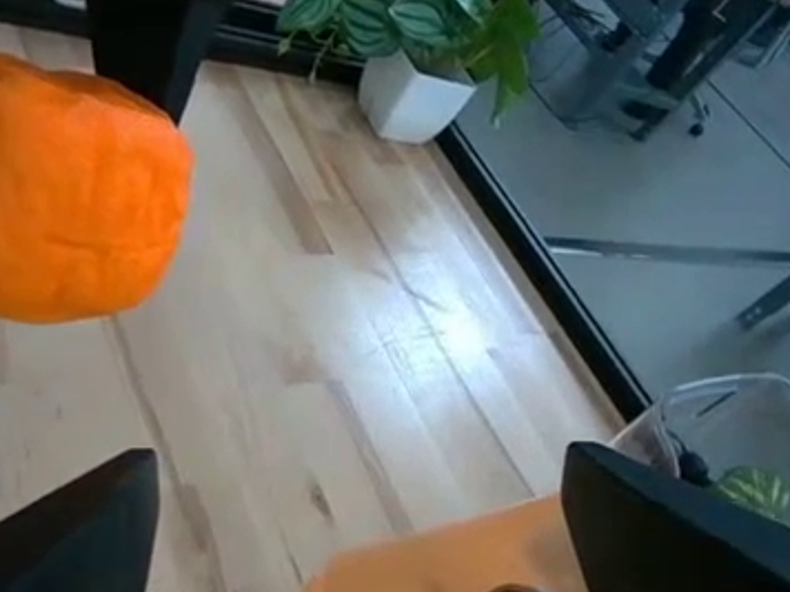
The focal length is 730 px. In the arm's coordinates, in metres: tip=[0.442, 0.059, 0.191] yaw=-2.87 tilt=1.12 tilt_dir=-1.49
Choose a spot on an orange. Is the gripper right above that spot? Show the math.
Orange: pixel (38, 187)
Where the gripper would land: below the image
Gap right in the image ≈ -0.064 m
Gap up in the image ≈ 0.069 m
Image right, in the arm's axes = (cos(yaw), sin(yaw)) = (cos(-2.87), sin(-2.87)) = (-0.963, -0.268)
Image up, in the arm's axes = (-sin(yaw), cos(yaw)) = (0.268, -0.963)
Move = gap right × image right + gap up × image up = -0.064 × (-0.963, -0.268) + 0.069 × (0.268, -0.963) = (0.080, -0.049) m
New position = tip + move = (0.442, 0.059) + (0.080, -0.049) = (0.522, 0.010) m
Length of the move = √(0.080² + (-0.049)²) = 0.094 m
Lined up (within 0.02 m)? 0.094 ≥ 0.02, so no
